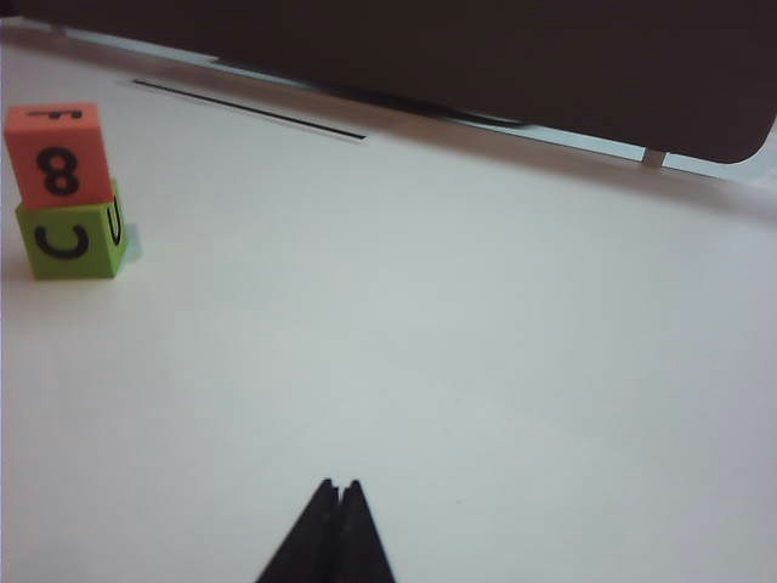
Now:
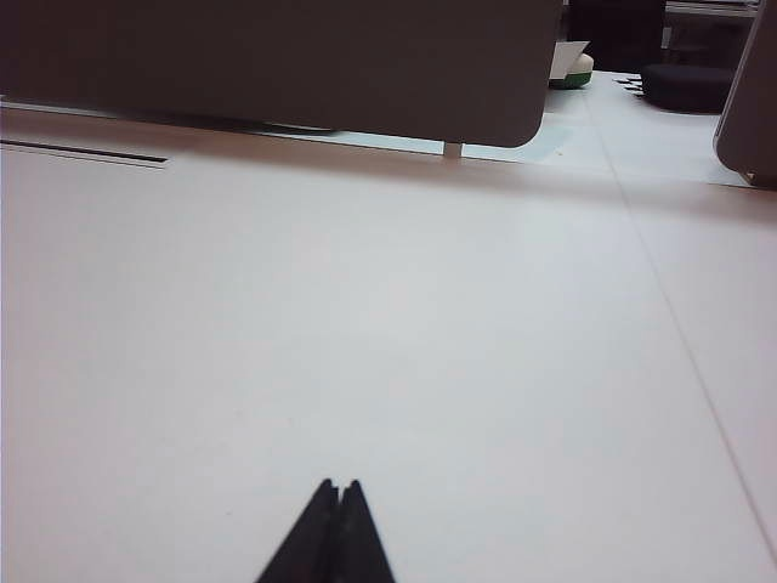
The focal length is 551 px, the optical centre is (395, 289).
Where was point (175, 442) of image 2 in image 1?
[402, 414]
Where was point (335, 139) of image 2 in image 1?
[528, 133]
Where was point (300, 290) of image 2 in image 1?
[504, 285]
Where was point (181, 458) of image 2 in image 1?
[409, 431]
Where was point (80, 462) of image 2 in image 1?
[319, 415]
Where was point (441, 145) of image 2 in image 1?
[641, 151]
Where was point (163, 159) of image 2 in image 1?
[361, 136]
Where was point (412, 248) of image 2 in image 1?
[617, 258]
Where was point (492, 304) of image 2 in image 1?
[714, 333]
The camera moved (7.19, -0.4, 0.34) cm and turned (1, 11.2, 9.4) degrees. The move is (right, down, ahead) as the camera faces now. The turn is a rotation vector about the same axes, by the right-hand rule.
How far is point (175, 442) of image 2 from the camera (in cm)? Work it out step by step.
Same point in image 1: (402, 414)
Lens distortion: small
Without the rotation = (402, 414) rotated by (-1, -11.2, -9.4) degrees = (315, 432)
Shift in x = 315 - 175 = 140 px
Pixels from centre = 315 - 395 = -80 px
Depth = (focal length * move right - pixels from centre * move ahead) / shift = (551 * 7.19 - (-80) * 0.34) / 140 = (3961.69 - (-27.2)) / 140 = 3988.89 / 140 = 28.5 cm
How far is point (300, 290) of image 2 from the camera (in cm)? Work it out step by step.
Same point in image 1: (504, 285)
Lens distortion: small
Without the rotation = (504, 285) rotated by (-1, -11.2, -9.4) degrees = (394, 286)
Shift in x = 394 - 300 = 94 px
Pixels from centre = 394 - 395 = -1 px
Depth = (focal length * move right - pixels from centre * move ahead) / shift = (551 * 7.19 - (-1) * 0.34) / 94 = (3961.69 - (-0.34)) / 94 = 3962.03 / 94 = 42.1 cm
